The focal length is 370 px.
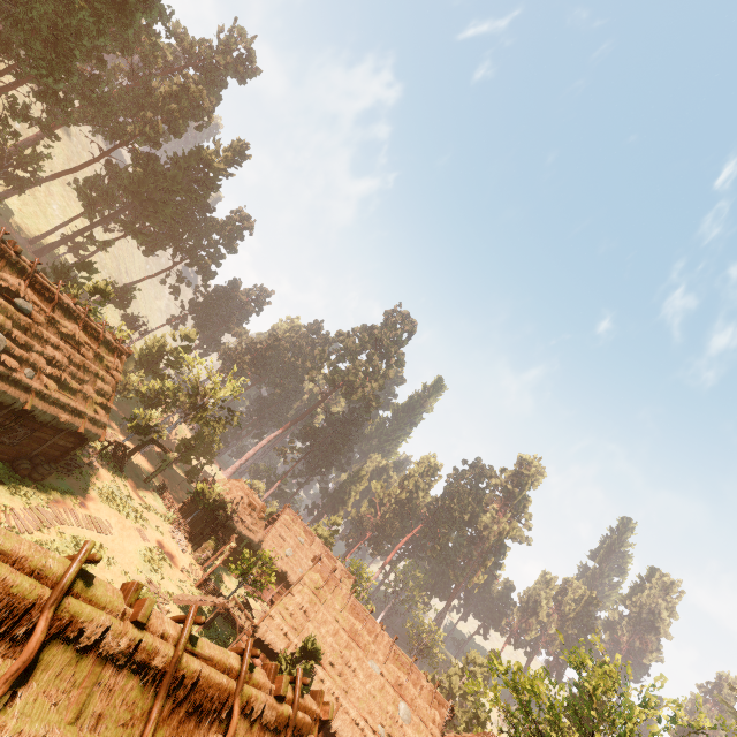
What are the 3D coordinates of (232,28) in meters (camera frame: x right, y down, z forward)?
(-20.30, -50.62, 54.81)

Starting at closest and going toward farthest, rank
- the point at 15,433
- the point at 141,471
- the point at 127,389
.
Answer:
1. the point at 15,433
2. the point at 141,471
3. the point at 127,389

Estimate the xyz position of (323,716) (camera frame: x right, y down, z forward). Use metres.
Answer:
(-1.09, 8.38, 8.87)

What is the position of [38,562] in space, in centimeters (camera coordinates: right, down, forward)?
(-433, 255, 484)

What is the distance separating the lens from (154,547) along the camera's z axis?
25953 mm

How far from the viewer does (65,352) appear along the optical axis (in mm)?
20250

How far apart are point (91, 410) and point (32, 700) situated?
22149 millimetres

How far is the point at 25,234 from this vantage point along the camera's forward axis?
4972 centimetres

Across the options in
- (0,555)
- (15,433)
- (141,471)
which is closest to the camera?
(0,555)

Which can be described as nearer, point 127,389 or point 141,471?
point 141,471

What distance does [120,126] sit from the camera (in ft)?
143

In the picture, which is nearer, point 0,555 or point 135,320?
point 0,555

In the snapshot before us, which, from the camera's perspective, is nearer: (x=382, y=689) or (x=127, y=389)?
(x=382, y=689)

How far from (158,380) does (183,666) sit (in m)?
46.5

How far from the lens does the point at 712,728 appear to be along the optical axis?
1734cm

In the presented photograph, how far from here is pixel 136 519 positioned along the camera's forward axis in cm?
2744

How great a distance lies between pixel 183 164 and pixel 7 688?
62592mm

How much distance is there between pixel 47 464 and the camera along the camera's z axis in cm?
2116

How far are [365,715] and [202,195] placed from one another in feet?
205

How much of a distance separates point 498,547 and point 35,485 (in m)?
79.9

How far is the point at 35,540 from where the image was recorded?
1700cm

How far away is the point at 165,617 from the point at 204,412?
39.6 meters

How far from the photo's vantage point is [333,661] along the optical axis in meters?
21.9
